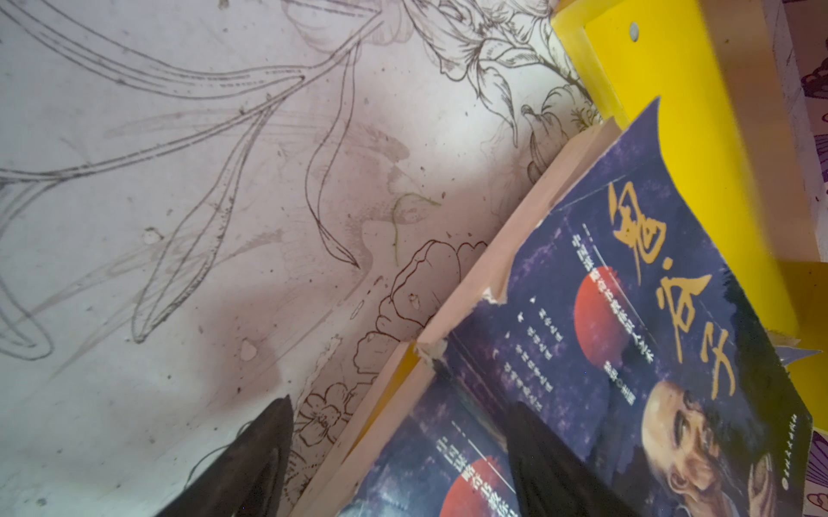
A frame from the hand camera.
The fingertips will meet the book near (599, 324) after a gripper-frame move of 8.4 cm to the right, 1.0 cm up and 3.2 cm forward.
